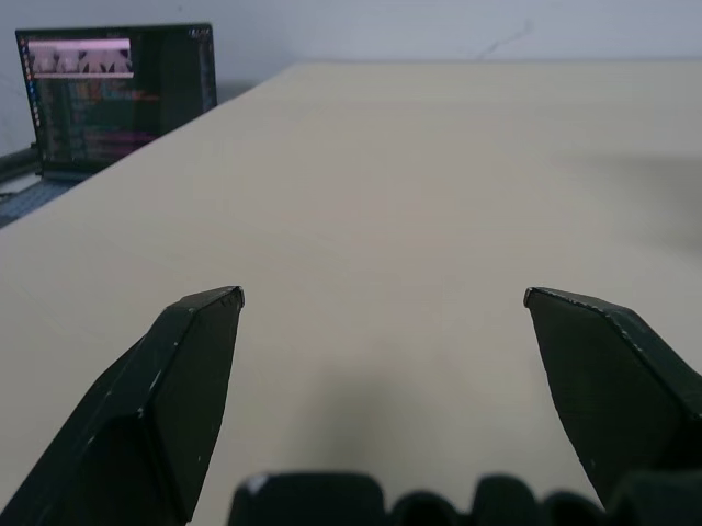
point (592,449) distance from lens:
7.6 cm
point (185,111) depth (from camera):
61.0 cm
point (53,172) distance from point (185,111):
26.9 cm
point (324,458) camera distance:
11.7 cm
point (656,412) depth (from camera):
6.3 cm
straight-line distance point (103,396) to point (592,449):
8.1 cm
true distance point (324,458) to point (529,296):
6.8 cm
